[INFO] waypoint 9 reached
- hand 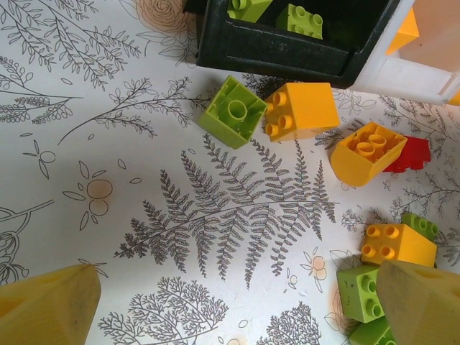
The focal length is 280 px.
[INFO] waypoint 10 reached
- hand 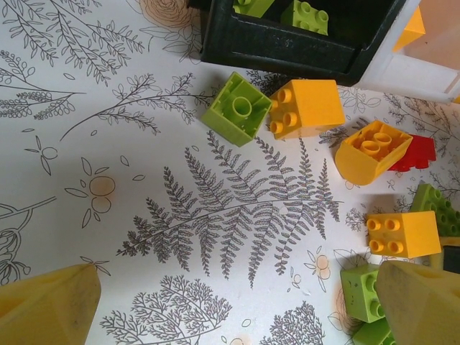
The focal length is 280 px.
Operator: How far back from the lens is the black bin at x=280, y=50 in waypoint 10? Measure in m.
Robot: about 0.172m
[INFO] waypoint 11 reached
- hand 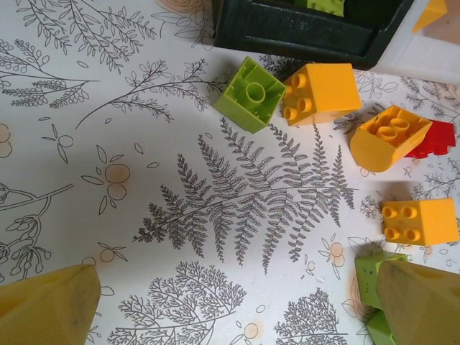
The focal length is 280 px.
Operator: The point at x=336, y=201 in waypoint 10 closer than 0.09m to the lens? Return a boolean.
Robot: false
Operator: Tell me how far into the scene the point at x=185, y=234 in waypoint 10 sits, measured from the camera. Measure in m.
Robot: about 0.165m
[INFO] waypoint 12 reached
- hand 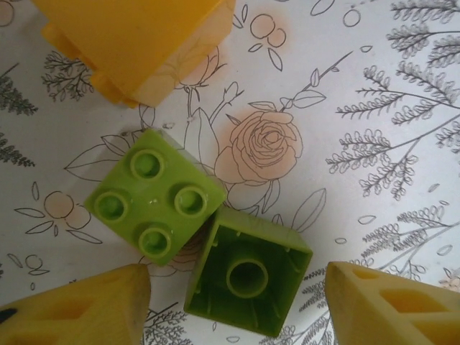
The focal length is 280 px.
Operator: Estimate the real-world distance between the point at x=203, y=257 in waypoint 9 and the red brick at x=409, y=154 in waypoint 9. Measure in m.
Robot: about 0.180m
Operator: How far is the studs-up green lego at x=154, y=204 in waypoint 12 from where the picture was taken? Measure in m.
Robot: about 0.085m
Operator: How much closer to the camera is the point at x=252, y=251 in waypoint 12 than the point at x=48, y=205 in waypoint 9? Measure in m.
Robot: 0.049m
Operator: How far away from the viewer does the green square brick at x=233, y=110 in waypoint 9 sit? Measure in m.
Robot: about 0.180m
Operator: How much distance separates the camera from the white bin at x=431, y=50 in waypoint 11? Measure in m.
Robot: about 0.208m
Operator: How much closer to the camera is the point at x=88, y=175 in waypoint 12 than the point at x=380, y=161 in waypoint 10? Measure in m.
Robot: 0.091m
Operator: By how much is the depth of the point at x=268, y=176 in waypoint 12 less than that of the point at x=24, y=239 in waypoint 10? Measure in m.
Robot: 0.028m
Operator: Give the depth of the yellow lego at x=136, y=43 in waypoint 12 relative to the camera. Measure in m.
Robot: about 0.067m
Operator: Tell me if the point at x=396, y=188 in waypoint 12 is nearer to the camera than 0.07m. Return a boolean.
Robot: false
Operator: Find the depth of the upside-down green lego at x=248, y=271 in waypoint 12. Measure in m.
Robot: about 0.098m
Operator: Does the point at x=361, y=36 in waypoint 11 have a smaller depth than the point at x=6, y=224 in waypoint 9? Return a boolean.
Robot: false
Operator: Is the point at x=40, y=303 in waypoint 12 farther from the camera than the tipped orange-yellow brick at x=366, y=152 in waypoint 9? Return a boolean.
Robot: false
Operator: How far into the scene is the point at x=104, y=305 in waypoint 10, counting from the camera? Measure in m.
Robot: about 0.141m
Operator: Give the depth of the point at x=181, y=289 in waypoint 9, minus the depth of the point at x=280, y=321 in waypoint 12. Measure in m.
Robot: 0.072m
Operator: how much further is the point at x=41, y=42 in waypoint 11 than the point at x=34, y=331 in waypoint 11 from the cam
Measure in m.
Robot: about 0.081m
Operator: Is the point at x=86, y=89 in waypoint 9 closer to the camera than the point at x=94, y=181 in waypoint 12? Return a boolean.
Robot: false
